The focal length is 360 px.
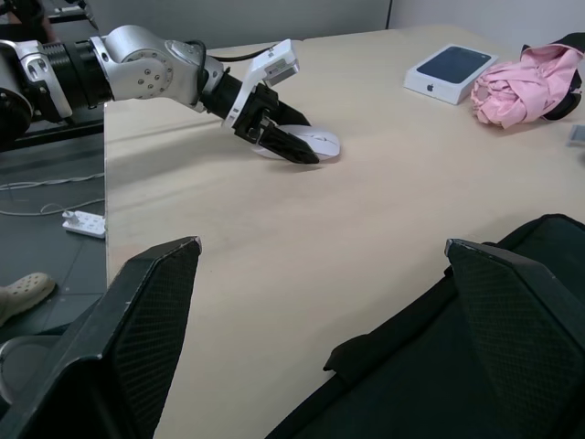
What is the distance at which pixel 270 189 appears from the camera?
14.63 inches

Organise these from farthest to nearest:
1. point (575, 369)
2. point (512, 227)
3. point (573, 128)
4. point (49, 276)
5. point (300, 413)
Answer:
point (49, 276) > point (573, 128) > point (512, 227) > point (300, 413) > point (575, 369)

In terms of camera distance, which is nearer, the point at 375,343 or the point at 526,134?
the point at 375,343

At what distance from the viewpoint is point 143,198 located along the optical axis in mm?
351

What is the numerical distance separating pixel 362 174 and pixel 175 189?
202mm

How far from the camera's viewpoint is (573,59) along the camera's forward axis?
0.478 meters

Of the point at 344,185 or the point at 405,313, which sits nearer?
the point at 405,313

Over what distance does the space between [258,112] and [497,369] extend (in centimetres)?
35.5

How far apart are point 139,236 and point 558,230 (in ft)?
1.194

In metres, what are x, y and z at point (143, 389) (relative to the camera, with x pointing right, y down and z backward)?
(-0.027, 0.032, -0.065)

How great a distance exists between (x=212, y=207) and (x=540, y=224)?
298mm

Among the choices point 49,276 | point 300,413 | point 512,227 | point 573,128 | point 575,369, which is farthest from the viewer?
point 49,276

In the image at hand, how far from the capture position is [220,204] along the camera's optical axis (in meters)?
0.352

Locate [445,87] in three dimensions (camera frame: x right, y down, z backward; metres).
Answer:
(0.235, -0.200, -0.543)

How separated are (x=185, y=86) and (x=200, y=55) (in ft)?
0.120

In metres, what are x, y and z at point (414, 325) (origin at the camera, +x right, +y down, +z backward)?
(0.081, 0.071, -0.235)

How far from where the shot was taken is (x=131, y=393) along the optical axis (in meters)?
0.061

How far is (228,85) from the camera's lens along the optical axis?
38.7cm

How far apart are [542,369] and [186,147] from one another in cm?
40.6

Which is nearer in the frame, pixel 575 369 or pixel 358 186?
pixel 575 369

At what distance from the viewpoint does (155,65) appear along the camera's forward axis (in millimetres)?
343

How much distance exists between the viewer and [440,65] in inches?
23.16

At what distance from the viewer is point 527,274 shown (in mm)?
72
